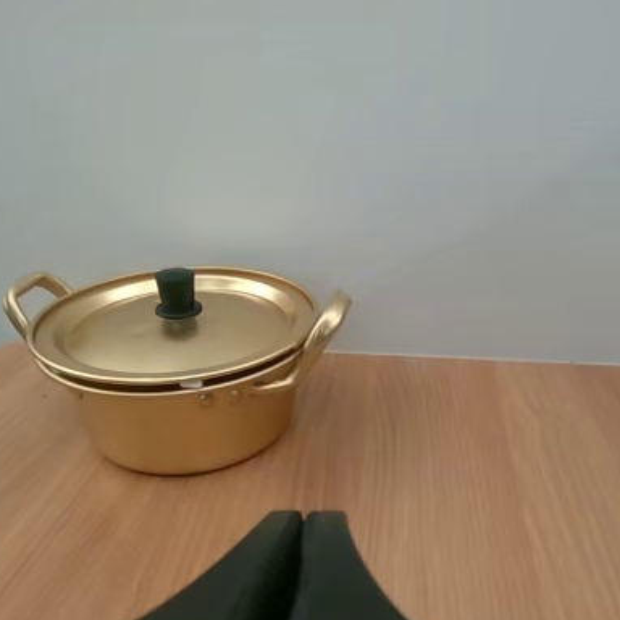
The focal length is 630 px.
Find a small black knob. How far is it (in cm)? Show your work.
Location: (178, 289)
Endpoints: (178, 268), (178, 320)
Size in the image = 320 - 268 = 52 px
Real size ~ 3.0 cm
Depth = focal length * real size / size in the image = 630 * 3.0 / 52 = 36.3 cm
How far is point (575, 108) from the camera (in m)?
0.403
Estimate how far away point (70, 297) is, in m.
0.398
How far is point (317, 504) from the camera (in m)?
0.345
